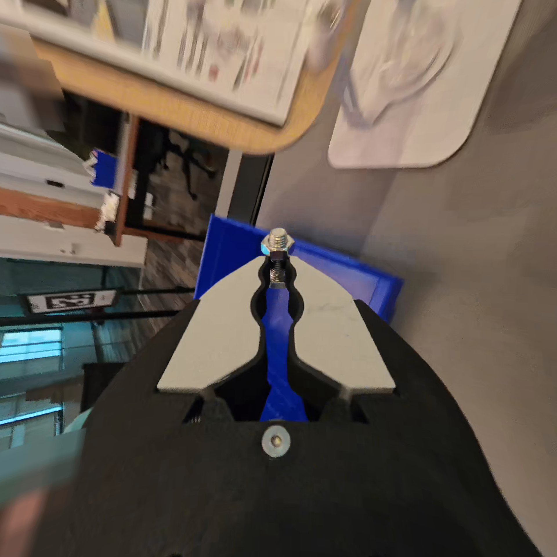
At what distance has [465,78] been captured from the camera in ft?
0.75

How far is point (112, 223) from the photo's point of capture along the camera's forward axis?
139.7 cm

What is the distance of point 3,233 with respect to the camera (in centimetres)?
276.9

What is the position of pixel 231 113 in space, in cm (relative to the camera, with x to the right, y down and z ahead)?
(-3.3, -11.8, 16.8)

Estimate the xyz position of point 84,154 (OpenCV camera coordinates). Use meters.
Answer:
(-1.357, -0.864, 1.632)

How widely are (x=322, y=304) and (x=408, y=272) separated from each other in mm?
212

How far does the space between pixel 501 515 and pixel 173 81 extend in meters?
0.25

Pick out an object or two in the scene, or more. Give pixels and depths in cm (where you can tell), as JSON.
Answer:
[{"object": "wooden board", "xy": [168, 111], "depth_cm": 17.0}, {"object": "grey bench", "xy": [467, 301], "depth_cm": 22.2}, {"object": "blue bin", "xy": [337, 268]}, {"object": "hex nut", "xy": [276, 245], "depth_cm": 12.6}, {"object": "silver bolt", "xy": [277, 272], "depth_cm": 13.5}]

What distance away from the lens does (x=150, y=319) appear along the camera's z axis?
347.0 centimetres

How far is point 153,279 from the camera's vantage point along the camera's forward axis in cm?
349.0

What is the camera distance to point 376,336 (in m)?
0.08

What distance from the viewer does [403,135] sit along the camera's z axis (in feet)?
0.88

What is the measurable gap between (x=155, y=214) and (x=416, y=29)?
395.1 centimetres

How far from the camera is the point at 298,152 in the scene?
0.39m

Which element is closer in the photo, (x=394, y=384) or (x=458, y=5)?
(x=394, y=384)

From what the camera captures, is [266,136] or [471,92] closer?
[266,136]

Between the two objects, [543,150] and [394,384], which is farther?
[543,150]

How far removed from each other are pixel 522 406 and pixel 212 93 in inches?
13.47
